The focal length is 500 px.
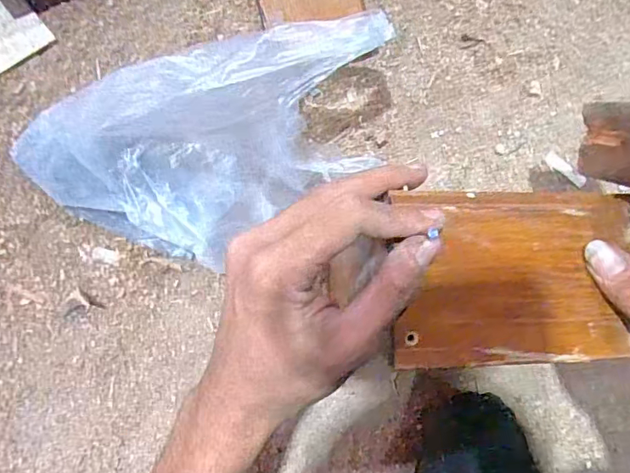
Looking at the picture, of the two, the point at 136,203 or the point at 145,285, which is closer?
the point at 136,203

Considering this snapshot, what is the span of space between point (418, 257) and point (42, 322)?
11.88 inches

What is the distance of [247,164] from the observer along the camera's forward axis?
0.349 m

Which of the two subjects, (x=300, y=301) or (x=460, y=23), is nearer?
(x=300, y=301)

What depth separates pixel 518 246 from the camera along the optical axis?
0.248m

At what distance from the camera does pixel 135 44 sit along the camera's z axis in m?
0.383

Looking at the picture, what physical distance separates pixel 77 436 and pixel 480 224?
0.333 meters

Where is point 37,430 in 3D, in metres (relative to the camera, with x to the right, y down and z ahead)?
(-0.210, 0.147, 0.378)

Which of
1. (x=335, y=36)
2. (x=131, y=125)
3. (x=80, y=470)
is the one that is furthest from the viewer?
(x=80, y=470)

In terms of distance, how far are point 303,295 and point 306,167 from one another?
0.158 metres

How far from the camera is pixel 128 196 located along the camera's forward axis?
13.22 inches

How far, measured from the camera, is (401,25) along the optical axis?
410 mm

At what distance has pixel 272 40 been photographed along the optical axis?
0.940ft

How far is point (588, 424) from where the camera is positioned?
16.69 inches

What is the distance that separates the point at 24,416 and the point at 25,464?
0.119 ft

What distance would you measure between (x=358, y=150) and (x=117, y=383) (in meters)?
0.261

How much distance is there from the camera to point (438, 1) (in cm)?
41.3

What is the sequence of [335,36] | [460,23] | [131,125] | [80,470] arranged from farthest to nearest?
[460,23], [80,470], [131,125], [335,36]

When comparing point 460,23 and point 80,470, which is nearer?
point 80,470

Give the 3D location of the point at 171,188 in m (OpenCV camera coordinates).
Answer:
(-0.095, -0.032, 0.331)

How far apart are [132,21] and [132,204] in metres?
0.149

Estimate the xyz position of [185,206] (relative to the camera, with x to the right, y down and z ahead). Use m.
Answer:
(-0.086, -0.020, 0.334)

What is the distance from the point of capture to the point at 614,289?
9.46 inches
